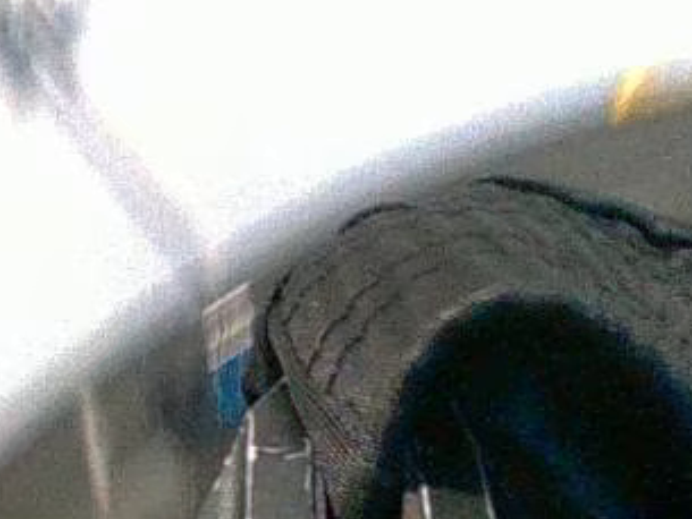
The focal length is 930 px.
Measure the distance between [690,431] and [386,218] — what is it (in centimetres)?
3.9

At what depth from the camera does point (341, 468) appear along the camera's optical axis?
81mm

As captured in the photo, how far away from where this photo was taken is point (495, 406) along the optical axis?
90 mm

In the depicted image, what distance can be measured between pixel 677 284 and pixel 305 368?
51 millimetres

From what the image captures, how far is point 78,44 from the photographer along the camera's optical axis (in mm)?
543

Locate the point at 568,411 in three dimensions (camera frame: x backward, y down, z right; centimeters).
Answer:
(-9.2, 1.5, 2.1)

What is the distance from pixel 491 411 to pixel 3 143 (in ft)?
1.632

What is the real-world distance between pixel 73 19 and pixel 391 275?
0.505 metres

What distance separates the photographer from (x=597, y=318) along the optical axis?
9.1 cm

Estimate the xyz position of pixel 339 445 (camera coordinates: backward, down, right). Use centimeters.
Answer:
(-8.2, 1.7, -0.1)

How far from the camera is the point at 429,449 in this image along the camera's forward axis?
0.268ft

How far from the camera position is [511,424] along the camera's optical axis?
0.091m

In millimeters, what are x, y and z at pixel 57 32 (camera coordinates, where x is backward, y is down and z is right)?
(-541, -139, -177)

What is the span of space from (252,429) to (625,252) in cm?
5.1

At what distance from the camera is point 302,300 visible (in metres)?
0.102

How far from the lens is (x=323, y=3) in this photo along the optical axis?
0.578m

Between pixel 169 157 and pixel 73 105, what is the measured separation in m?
0.066

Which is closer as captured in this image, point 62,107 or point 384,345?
point 384,345

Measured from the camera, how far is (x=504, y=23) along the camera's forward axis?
595 mm
